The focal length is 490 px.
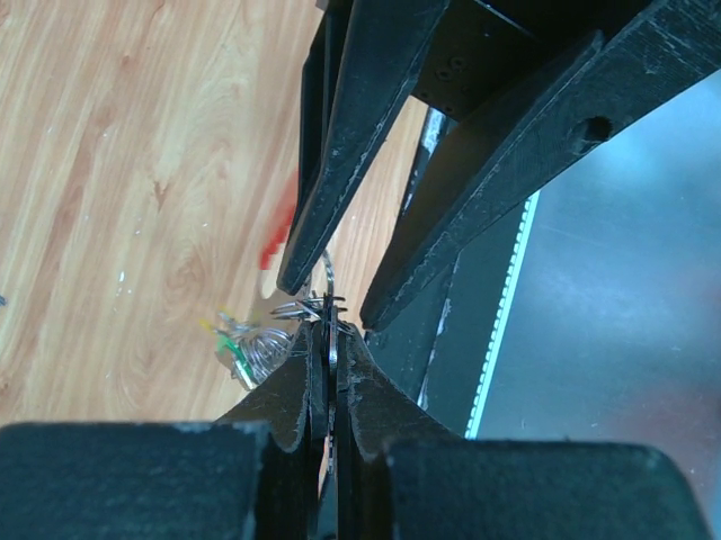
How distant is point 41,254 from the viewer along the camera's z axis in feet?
1.202

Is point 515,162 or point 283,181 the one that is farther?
point 283,181

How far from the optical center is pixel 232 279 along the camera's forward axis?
16.10 inches

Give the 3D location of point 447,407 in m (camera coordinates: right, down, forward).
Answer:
(0.080, 0.129, 0.457)

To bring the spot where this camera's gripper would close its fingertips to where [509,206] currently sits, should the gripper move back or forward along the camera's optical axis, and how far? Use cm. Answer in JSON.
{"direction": "back", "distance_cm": 2.3}

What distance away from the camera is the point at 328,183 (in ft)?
0.399

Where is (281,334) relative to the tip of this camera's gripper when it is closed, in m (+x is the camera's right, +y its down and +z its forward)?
(-0.059, 0.037, 0.266)

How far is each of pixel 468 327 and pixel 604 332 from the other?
0.511 ft

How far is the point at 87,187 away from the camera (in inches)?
14.86

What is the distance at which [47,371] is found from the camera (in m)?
0.366

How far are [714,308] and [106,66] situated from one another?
2.149 feet

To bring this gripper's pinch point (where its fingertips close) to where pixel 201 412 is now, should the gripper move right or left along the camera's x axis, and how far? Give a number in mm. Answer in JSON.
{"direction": "left", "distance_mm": 124}

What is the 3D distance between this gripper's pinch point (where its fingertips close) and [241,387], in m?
0.288

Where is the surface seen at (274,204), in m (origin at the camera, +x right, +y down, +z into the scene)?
(-0.076, -0.057, 0.420)

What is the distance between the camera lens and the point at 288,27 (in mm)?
427

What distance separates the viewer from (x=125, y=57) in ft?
1.272

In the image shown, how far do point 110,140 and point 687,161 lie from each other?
22.93 inches

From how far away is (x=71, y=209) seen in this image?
0.374 metres

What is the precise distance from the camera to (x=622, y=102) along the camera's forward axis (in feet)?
0.347

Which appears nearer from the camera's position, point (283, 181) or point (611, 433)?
point (283, 181)

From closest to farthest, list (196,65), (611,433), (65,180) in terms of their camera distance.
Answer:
(65,180)
(196,65)
(611,433)

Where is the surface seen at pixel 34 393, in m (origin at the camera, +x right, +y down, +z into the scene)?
(-0.255, 0.096, 0.363)

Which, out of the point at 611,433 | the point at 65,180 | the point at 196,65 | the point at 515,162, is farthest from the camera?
the point at 611,433

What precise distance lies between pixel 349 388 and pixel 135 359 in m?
0.348

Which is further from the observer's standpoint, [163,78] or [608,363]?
[608,363]

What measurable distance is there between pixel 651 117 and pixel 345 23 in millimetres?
518

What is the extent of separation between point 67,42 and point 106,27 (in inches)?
1.30
